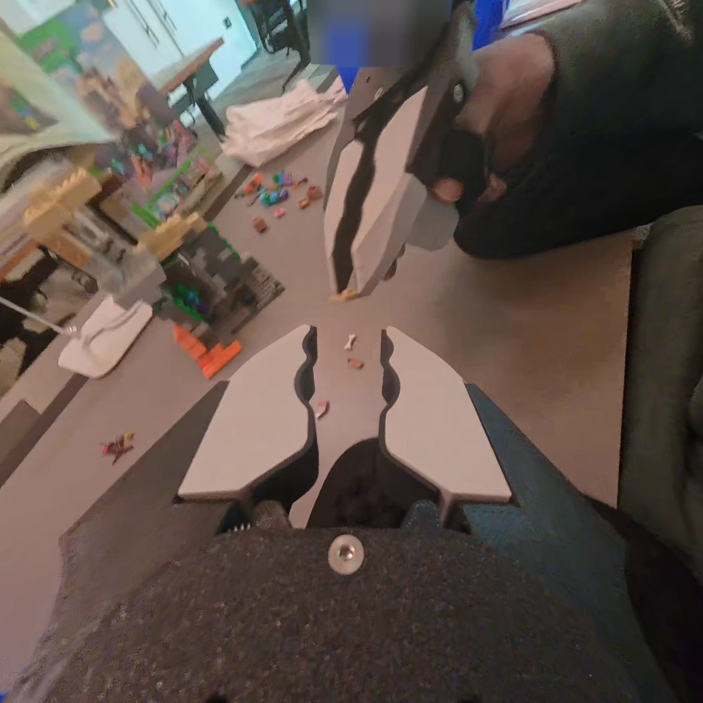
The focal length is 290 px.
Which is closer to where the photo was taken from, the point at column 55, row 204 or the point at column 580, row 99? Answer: the point at column 580, row 99
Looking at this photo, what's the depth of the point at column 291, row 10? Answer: 2.49 m
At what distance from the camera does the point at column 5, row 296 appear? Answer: 1.37 m
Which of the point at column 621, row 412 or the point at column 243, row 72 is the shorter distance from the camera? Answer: the point at column 621, row 412
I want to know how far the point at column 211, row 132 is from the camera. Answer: 3.34 m
